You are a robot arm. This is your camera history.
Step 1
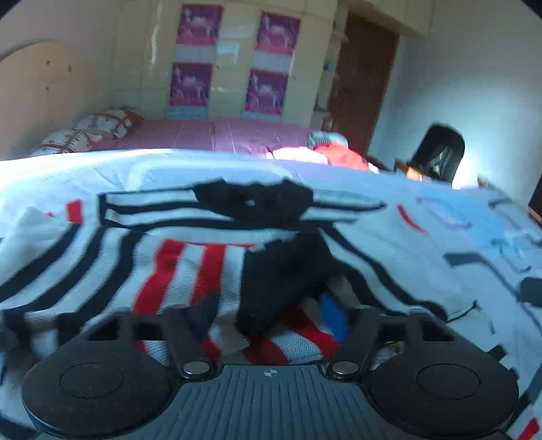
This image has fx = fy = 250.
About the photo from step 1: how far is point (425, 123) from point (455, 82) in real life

approx. 70 cm

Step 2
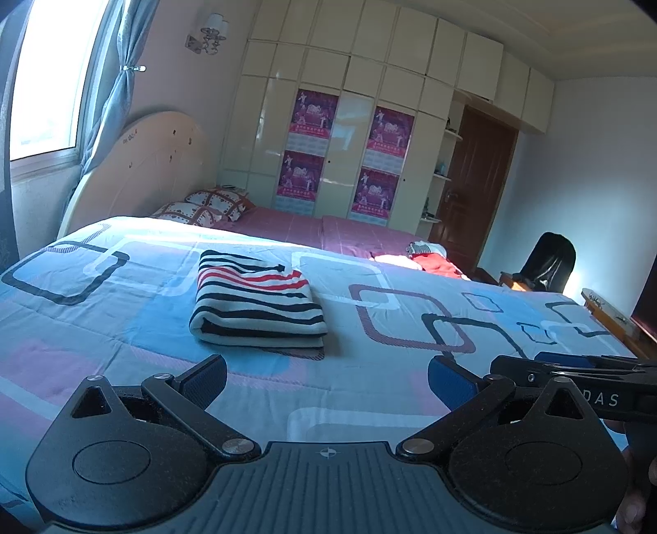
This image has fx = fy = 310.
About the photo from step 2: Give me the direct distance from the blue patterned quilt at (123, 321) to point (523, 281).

approx. 324 cm

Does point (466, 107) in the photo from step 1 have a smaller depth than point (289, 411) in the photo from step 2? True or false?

false

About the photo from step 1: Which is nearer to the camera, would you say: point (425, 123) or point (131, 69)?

point (131, 69)

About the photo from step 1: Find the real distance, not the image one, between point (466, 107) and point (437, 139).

approx. 55 cm

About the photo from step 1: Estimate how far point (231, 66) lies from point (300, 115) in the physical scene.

approx. 92 cm

